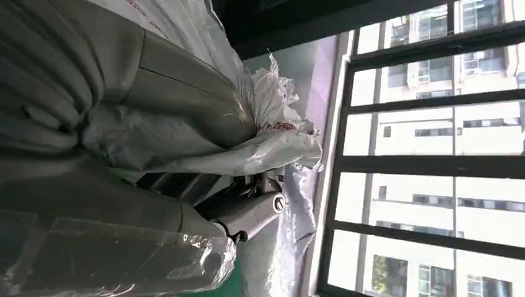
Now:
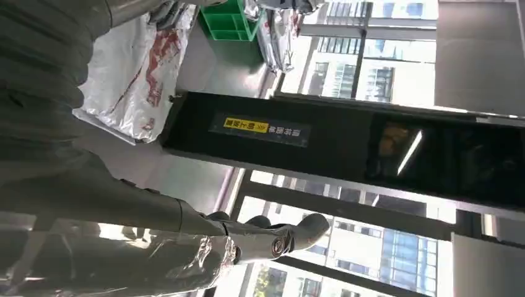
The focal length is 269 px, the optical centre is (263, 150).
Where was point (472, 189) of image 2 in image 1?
out of view
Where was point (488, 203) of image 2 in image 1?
out of view
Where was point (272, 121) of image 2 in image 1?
out of view
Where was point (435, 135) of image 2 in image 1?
out of view
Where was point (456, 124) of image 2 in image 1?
out of view
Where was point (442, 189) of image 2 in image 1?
out of view
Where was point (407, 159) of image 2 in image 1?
out of view
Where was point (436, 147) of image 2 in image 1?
out of view
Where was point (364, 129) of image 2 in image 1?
out of view
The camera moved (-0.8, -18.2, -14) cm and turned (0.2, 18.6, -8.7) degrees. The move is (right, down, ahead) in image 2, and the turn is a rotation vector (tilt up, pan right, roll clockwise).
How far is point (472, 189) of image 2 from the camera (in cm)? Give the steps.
Same point in image 1: out of view, so can't triangulate
Depth ≈ 39.4 cm
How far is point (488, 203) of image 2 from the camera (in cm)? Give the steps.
Same point in image 1: out of view, so can't triangulate
Depth ≈ 38.3 cm
